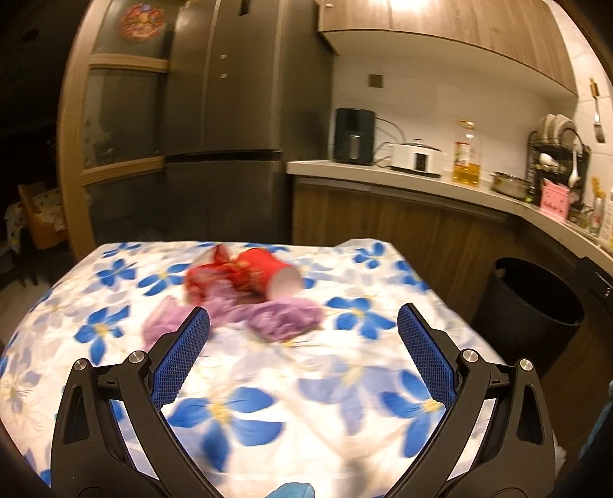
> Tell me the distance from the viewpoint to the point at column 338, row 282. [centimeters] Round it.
I'd estimate 39 cm.
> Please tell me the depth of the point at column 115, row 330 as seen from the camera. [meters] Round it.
About 0.21 m.
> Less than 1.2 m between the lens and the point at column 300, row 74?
yes
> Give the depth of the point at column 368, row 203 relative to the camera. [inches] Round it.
Roughly 34 in from the viewpoint.
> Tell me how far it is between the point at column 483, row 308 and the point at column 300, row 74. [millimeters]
Around 1058 mm, point to point.
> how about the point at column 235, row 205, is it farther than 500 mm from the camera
yes
